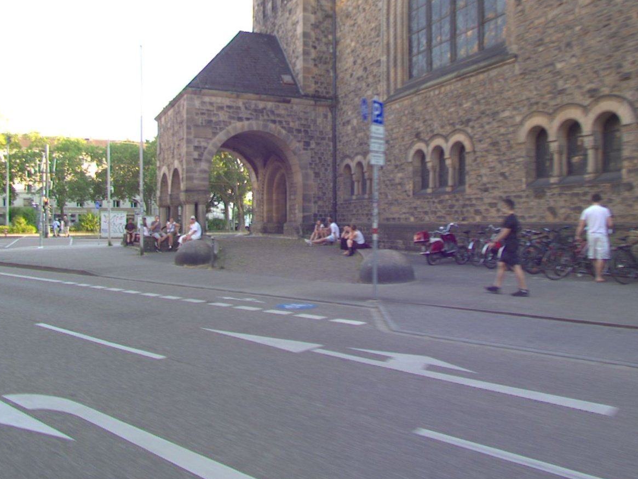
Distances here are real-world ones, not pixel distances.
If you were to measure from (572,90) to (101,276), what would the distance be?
44.3ft

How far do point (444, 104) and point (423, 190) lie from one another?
3.25 meters

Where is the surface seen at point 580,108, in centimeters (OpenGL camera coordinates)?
(659, 323, -1399)

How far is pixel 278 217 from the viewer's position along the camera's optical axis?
29.2m

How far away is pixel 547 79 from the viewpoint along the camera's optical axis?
14.8m

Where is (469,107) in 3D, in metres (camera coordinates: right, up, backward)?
(4.82, 4.11, -17.58)

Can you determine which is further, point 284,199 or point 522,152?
point 284,199

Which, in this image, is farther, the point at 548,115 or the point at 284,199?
the point at 284,199

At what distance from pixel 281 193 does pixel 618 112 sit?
18.4 meters

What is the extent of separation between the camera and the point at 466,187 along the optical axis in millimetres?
18146

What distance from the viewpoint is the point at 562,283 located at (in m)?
11.4

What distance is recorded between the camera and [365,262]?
1550 centimetres

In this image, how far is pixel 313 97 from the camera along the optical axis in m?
25.1

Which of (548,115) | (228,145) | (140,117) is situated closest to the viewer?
(548,115)

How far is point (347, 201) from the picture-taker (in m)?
24.7

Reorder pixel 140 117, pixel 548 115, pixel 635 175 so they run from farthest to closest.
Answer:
pixel 140 117, pixel 548 115, pixel 635 175

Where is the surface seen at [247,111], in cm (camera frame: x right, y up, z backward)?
(-318, 549, -2373)

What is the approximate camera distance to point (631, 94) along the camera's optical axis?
1283 centimetres

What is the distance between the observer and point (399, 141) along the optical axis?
2098 cm

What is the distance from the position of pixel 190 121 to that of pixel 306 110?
5532 millimetres

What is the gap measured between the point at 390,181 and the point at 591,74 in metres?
9.00

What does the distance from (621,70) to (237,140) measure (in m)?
18.2

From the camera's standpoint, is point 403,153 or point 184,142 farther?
point 184,142
